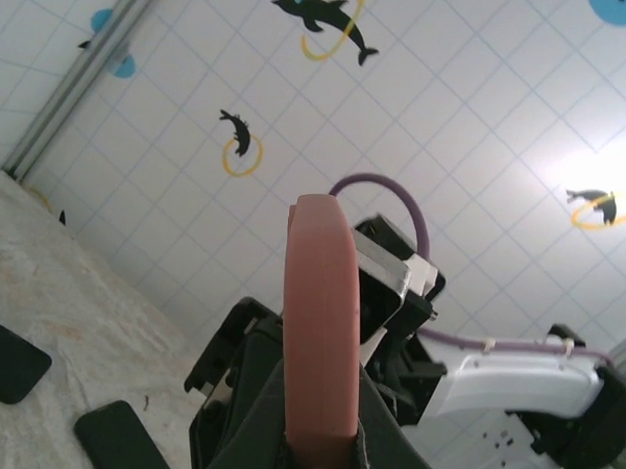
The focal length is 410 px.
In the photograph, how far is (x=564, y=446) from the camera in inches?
15.46

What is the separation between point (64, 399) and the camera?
0.459 meters

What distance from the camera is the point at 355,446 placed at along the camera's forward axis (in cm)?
6.2

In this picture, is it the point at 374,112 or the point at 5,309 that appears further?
the point at 374,112

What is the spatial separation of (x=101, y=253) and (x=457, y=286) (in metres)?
0.672

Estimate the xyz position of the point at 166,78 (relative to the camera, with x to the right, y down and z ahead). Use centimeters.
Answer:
(-25.4, -27.0, 70.7)

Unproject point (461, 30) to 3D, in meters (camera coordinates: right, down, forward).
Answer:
(0.241, -0.331, 0.662)

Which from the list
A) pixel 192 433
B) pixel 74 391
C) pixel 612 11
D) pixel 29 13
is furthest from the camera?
pixel 612 11

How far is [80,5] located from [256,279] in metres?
0.514

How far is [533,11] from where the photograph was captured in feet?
2.134

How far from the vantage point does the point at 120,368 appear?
1.813 ft

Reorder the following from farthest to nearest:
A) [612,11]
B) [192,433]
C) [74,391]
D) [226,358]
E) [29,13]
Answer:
[612,11] → [29,13] → [74,391] → [226,358] → [192,433]

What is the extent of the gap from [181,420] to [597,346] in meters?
0.742

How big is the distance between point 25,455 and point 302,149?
1.815ft

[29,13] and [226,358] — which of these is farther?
[29,13]

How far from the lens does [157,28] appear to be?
0.691 metres

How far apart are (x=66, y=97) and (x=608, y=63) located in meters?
0.905

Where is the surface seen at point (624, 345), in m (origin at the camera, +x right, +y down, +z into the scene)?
(0.576, 0.205, 0.745)

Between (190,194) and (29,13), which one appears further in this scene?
(190,194)

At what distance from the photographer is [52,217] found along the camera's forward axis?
69.1 centimetres

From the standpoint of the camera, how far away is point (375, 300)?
184mm

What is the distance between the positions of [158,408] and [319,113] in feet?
1.704

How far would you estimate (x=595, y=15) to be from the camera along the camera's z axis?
2.121 feet
